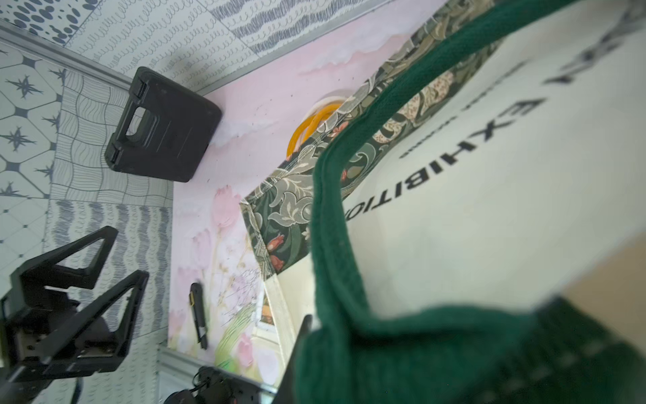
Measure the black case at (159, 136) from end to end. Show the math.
Physical span: about 23.0 cm
Endpoints: (142, 175), (182, 87)
Apparent span = sqrt((182 - 142)^2 + (175 - 87)^2) = 97 px
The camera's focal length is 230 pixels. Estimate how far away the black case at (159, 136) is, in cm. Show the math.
Depth = focal length * physical span / apparent span = 230 * 23.0 / 97 = 54.5 cm
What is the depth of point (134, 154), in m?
0.53
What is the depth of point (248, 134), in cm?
58.5
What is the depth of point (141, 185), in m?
0.69
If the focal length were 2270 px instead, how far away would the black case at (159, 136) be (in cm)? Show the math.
Depth = focal length * physical span / apparent span = 2270 * 23.0 / 97 = 538.2 cm
